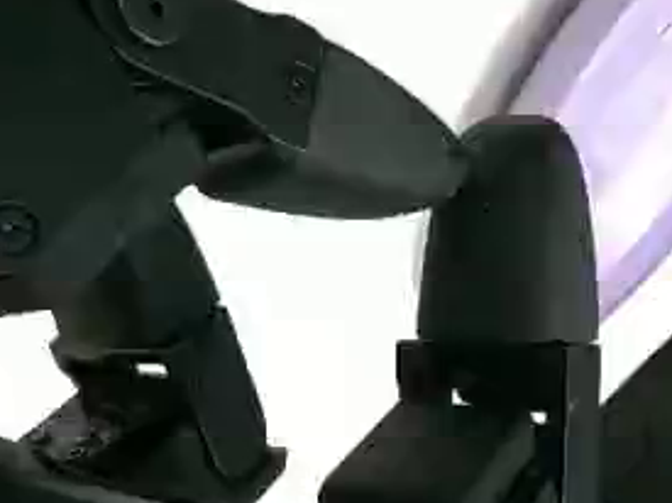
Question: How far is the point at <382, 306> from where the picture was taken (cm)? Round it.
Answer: Approx. 33 cm

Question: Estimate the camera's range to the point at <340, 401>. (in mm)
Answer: Approx. 352 mm

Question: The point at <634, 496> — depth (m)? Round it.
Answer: Approx. 0.92 m

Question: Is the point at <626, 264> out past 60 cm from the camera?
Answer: No

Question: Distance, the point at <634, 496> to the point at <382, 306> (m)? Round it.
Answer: Approx. 0.69 m

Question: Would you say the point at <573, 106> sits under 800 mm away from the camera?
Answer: Yes

